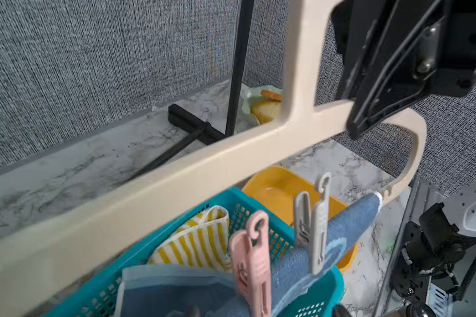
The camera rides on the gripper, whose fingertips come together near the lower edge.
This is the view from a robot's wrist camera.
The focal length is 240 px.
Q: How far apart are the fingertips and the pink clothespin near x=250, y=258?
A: roughly 3.0 cm
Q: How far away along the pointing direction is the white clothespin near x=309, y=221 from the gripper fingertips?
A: roughly 7.1 cm
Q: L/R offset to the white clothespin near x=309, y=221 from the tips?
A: right 3.3 cm
